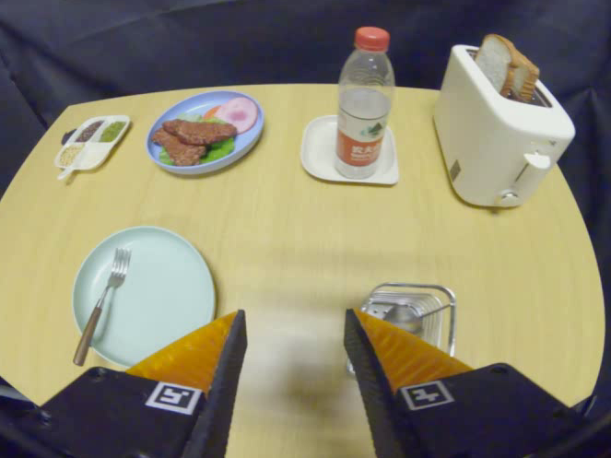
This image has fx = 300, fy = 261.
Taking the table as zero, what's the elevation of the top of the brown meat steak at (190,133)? 0.041 meters
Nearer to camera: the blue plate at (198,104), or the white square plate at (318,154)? the white square plate
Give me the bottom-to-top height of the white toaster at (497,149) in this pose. 0.176 meters
